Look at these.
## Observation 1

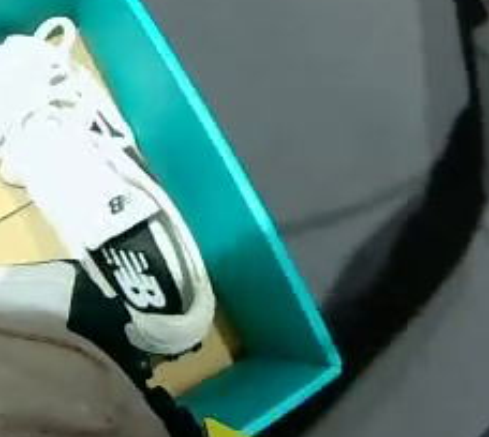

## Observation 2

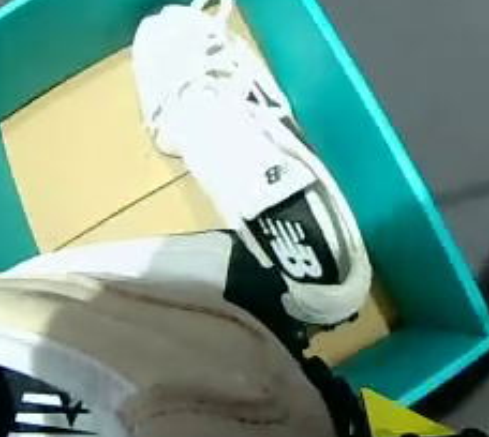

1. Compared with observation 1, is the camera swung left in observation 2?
yes
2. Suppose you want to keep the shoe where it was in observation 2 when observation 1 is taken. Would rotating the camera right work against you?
yes
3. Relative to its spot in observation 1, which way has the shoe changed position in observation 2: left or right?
right
